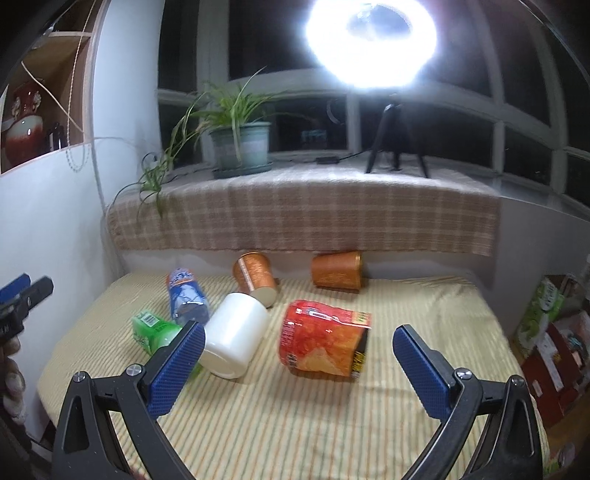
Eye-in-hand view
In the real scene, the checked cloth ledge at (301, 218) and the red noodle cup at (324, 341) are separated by 22.9cm, point to point.
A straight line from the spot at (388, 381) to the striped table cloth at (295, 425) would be 12.2cm long.
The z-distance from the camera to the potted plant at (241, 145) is 43.7cm.
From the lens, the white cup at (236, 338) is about 24.5cm away.
